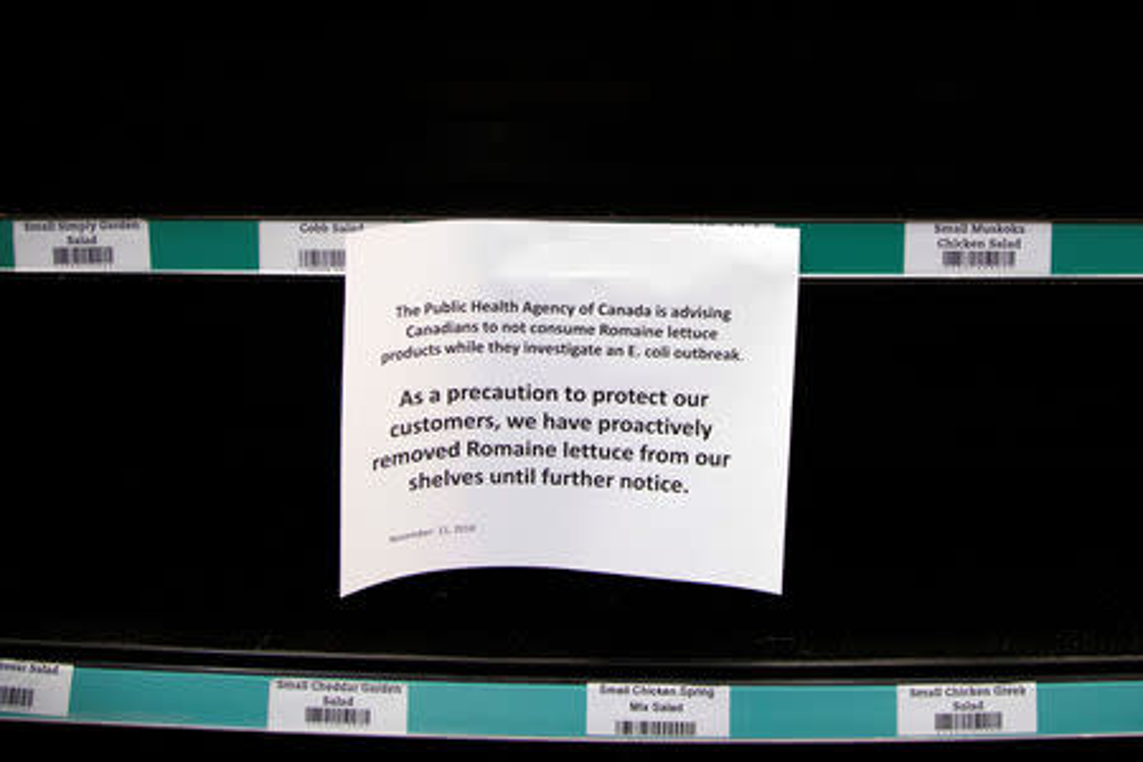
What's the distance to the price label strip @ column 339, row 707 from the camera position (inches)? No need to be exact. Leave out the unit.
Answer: 35
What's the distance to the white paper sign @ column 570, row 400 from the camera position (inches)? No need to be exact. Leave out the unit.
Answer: 34
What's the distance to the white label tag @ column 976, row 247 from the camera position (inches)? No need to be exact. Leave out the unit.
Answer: 33
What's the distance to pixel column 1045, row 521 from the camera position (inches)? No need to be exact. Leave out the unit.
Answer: 36
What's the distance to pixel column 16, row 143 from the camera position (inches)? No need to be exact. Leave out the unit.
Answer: 34
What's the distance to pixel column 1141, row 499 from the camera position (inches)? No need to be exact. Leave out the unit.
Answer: 36
